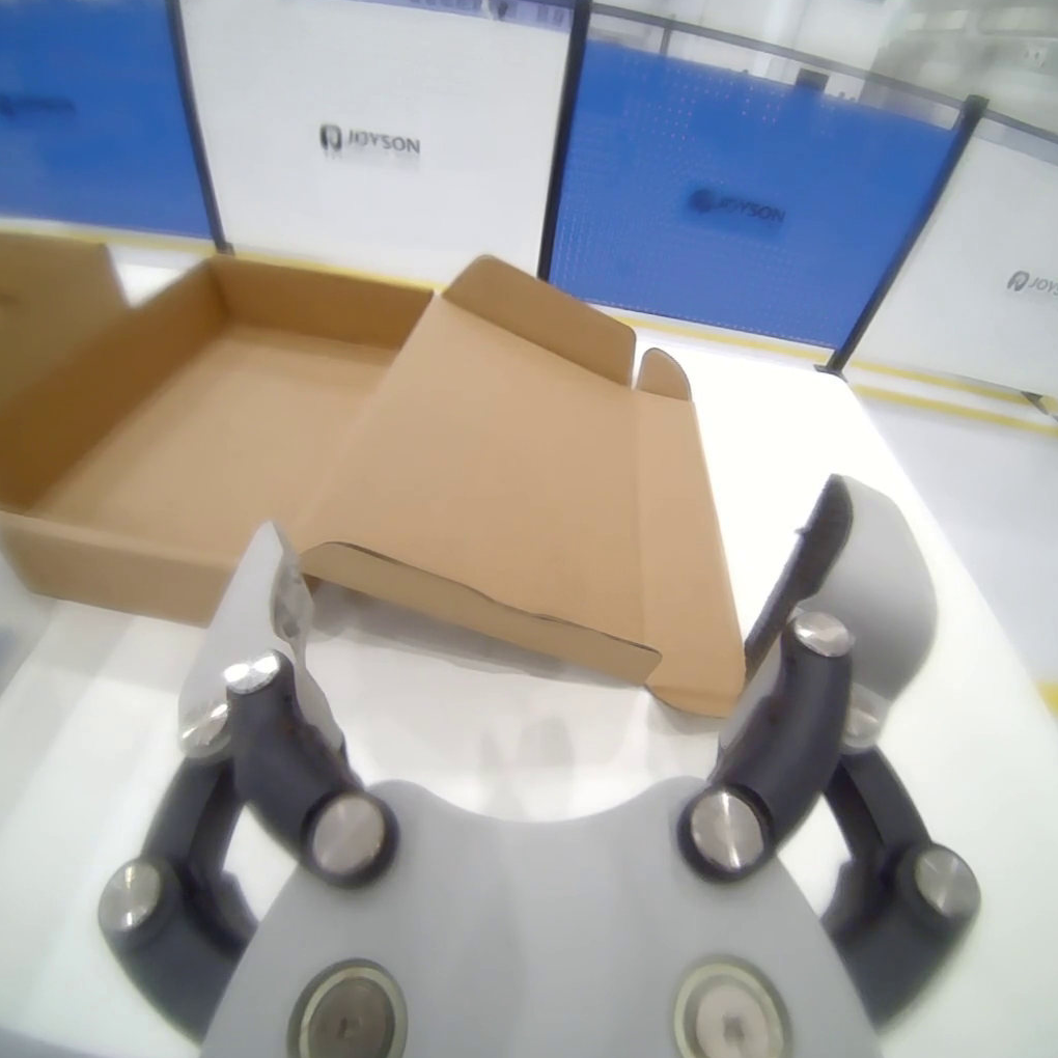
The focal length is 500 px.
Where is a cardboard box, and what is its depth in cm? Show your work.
Location: (464, 457)
Endpoints: (30, 385), (713, 506)
Apparent span = sqrt((713 - 30)^2 + (506 - 385)^2) = 694 px
Real span ≈ 48.6 cm
Distance from the camera = focal length * real span / apparent span = 500 * 48.6 / 694 = 35.0 cm
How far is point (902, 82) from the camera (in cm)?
169.4
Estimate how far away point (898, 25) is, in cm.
159.7
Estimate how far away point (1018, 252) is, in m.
2.075
